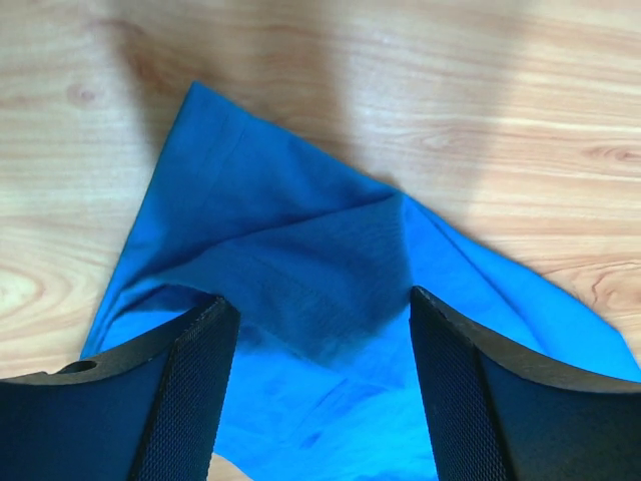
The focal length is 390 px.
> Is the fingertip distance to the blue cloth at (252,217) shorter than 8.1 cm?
Yes
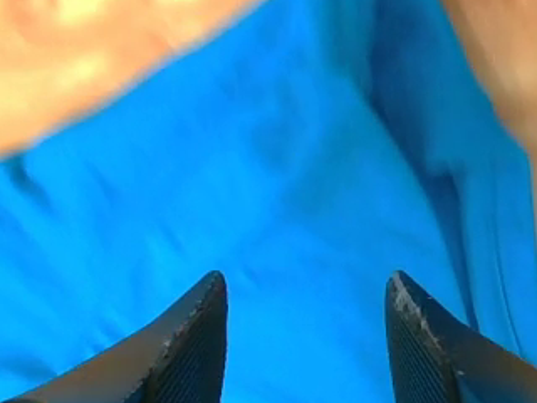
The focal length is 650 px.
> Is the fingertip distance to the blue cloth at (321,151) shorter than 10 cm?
Yes
